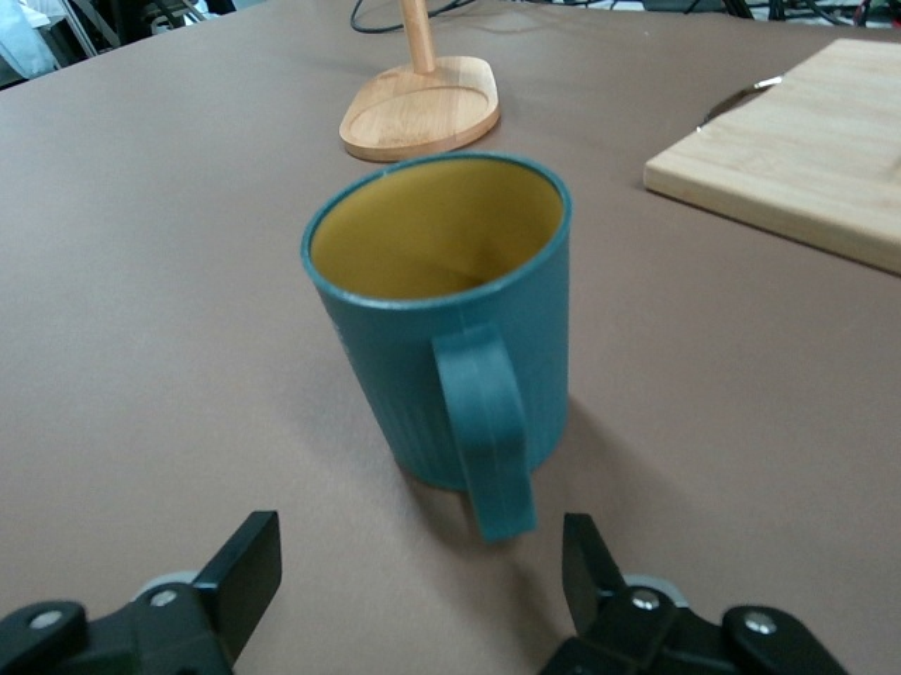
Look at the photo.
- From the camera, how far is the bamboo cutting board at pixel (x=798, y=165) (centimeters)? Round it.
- Roughly 30 centimeters.
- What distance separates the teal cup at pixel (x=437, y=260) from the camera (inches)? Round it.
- I'd say 9 inches.
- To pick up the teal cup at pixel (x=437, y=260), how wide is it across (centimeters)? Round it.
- 7 centimeters wide.
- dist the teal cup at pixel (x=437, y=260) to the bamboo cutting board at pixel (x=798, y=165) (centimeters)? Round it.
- Around 22 centimeters, point to point.
